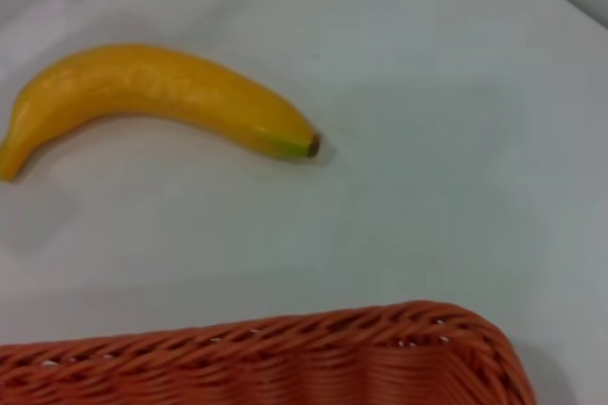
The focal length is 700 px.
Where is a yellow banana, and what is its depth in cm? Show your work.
Pixel: (154, 88)
Edge pixels: (11, 116), (282, 97)
Size in the image = sqrt((282 - 11)**2 + (116 - 97)**2) = 272 px
Actual size ~ 14.5 cm
Distance = focal length * actual size / size in the image = 700 * 14.5 / 272 = 37.3 cm
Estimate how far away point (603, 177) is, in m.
0.369
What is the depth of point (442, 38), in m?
0.410
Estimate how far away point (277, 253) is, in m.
0.363
